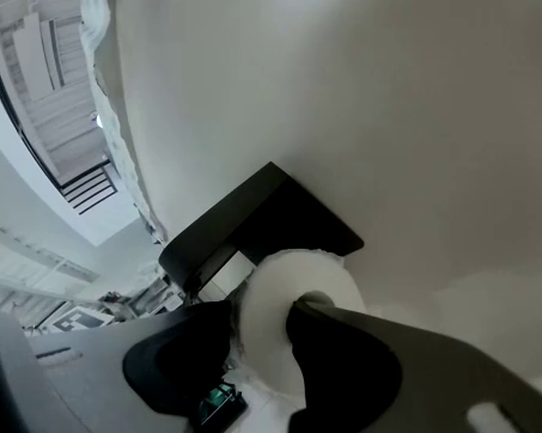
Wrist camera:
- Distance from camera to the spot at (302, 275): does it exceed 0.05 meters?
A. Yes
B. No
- A. Yes
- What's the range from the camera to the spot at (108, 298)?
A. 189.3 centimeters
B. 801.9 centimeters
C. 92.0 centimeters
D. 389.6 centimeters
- A. 189.3 centimeters
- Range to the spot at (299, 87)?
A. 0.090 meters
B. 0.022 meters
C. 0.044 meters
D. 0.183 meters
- A. 0.090 meters
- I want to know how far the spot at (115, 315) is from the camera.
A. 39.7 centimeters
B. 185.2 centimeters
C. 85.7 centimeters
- B. 185.2 centimeters
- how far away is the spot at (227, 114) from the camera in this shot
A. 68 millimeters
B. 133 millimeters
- B. 133 millimeters
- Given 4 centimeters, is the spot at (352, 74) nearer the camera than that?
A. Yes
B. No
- B. No
